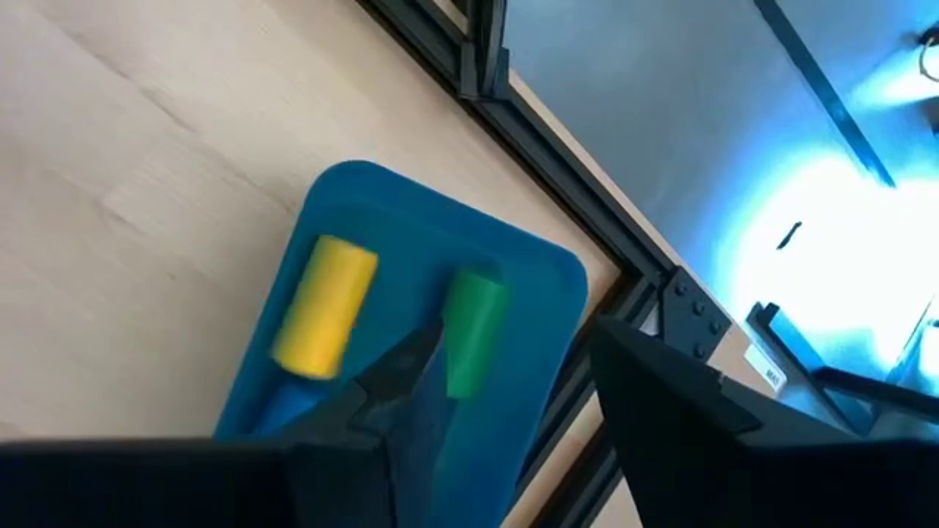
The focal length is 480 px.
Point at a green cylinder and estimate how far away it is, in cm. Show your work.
Location: (473, 330)
Edge pixels: (449, 398), (484, 275)
Apparent size = √((484 − 449)² + (398 − 275)²) = 128 px
Physical size ≈ 6.4 cm
Depth = focal length × physical size ÷ apparent size = 480 × 6.4 ÷ 128 = 24.0 cm
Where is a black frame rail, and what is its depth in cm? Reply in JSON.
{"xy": [484, 66], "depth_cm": 22.7}
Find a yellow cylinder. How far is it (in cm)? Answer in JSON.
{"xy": [326, 305], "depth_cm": 21.5}
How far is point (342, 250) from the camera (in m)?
0.21
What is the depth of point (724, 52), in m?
1.45
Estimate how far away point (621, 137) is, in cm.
134.3
